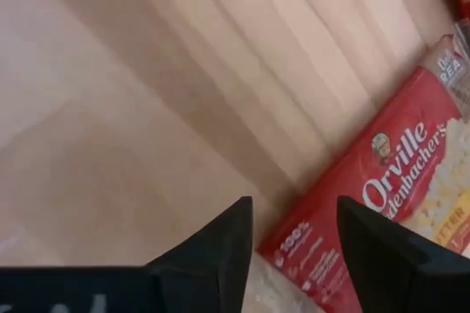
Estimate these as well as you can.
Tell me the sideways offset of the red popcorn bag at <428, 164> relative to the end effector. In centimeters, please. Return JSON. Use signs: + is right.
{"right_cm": 7.6}

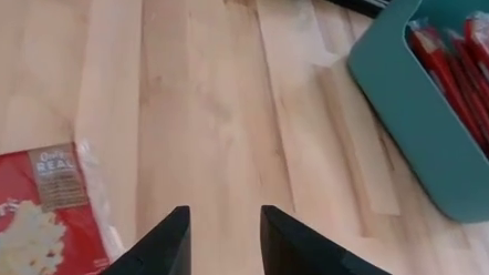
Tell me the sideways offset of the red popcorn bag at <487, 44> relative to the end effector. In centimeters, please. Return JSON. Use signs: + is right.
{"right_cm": 29.6}

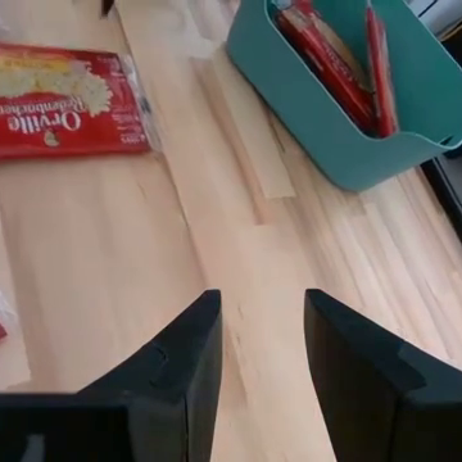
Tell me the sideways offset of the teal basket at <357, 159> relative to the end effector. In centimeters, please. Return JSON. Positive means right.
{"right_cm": 12.1}

